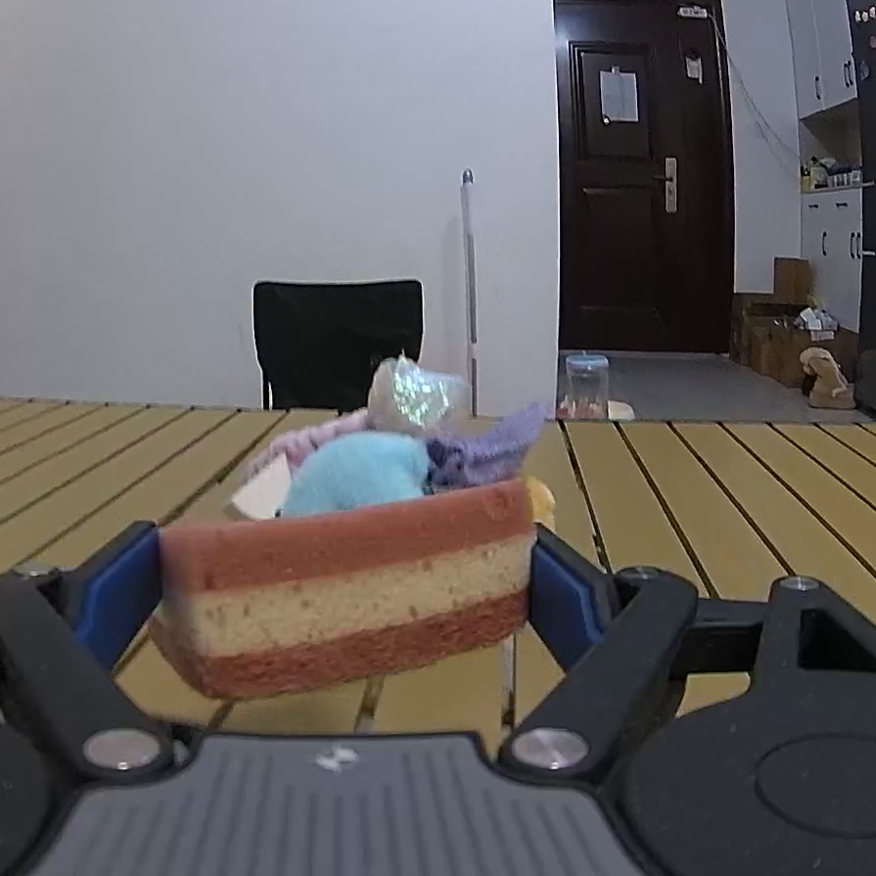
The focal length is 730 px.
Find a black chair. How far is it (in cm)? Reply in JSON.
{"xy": [339, 334], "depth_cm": 152.7}
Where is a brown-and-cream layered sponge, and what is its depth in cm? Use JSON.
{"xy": [348, 603], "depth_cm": 11.7}
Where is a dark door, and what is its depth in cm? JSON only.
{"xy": [642, 172], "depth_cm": 388.9}
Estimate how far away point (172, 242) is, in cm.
209.1
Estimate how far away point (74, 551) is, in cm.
44.8
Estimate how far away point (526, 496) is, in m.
0.13
